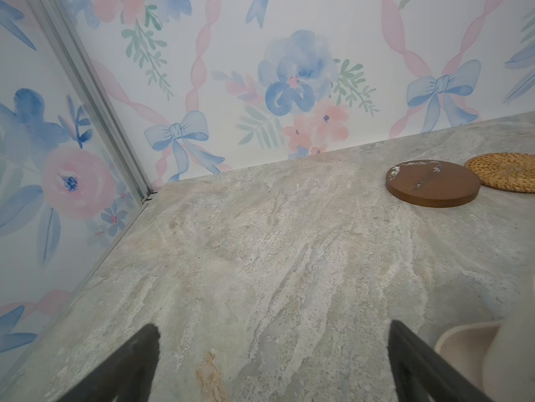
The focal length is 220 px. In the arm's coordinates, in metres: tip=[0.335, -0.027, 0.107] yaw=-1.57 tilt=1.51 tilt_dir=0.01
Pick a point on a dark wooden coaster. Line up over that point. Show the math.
Dark wooden coaster: at (429, 183)
Spot straight below the gripper: below the image
Offset right in the image ≈ 0.211 m
Offset up in the image ≈ 0.220 m
Image right, in the arm's axes = (cos(yaw), sin(yaw)) = (cos(-1.57), sin(-1.57)) = (0.001, -1.000)
Image up, in the arm's axes = (-sin(yaw), cos(yaw)) = (1.000, 0.001)
Move = offset right × image right + offset up × image up = 0.211 × (0.001, -1.000) + 0.220 × (1.000, 0.001) = (0.220, -0.211) m
Goal = tip + move = (0.335, -0.027) + (0.220, -0.211) = (0.555, -0.238) m
Distance to move = √(0.220² + (-0.211)²) = 0.305 m
Already lined up (within 0.02 m)? 0.305 ≥ 0.02, so no
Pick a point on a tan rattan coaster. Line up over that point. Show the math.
Tan rattan coaster: at (513, 172)
Spot straight below the gripper: below the image
Offset right in the image ≈ 0.320 m
Offset up in the image ≈ 0.219 m
Image right, in the arm's axes = (cos(yaw), sin(yaw)) = (cos(-1.57), sin(-1.57)) = (0.001, -1.000)
Image up, in the arm's axes = (-sin(yaw), cos(yaw)) = (1.000, 0.001)
Move = offset right × image right + offset up × image up = 0.320 × (0.001, -1.000) + 0.219 × (1.000, 0.001) = (0.219, -0.320) m
Goal = tip + move = (0.335, -0.027) + (0.219, -0.320) = (0.554, -0.347) m
Distance to move = √(0.219² + (-0.320)²) = 0.388 m
Already lined up (within 0.02 m)? 0.388 ≥ 0.02, so no
